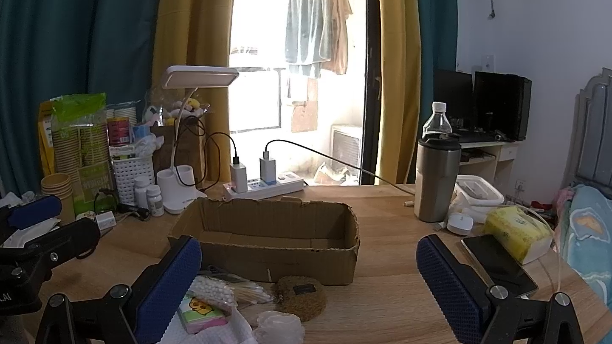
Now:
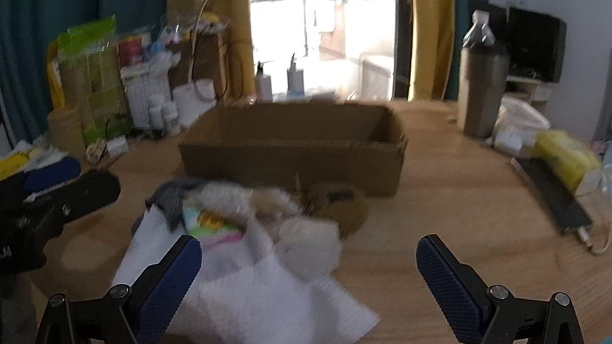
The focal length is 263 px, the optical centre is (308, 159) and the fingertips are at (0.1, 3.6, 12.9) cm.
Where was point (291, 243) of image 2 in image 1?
[266, 330]
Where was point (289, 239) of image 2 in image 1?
[264, 326]
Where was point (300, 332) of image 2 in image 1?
out of view
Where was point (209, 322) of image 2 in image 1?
out of view
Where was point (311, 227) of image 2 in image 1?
[280, 319]
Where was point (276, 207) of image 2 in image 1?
[252, 297]
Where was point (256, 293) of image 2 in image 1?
out of view
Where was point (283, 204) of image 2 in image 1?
[257, 295]
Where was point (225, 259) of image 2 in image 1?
[216, 339]
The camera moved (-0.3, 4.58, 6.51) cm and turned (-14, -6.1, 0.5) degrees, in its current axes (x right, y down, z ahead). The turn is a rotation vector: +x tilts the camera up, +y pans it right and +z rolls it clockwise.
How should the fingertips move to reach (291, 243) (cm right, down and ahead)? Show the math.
Match in image 1: (266, 330)
Lens distortion: too large to triangulate
Depth by eye ~ 16.6 cm
Right of the camera ~ -1.1 cm
Down from the camera ~ 5.5 cm
Offset = (right, down, depth) - fingertips = (-1.1, 5.5, 16.6) - (0.1, 3.6, 12.9) = (-1.2, 1.9, 3.7) cm
Is that point where the fingertips would close? no
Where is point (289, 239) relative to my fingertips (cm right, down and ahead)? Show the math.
Match in image 1: (264, 326)
Lens distortion: too large to triangulate
Depth by eye ~ 16.7 cm
Right of the camera ~ -1.3 cm
Down from the camera ~ 5.2 cm
Offset = (right, down, depth) - fingertips = (-1.3, 5.2, 16.7) - (0.1, 3.6, 12.9) = (-1.4, 1.6, 3.8) cm
Is that point where the fingertips would close? no
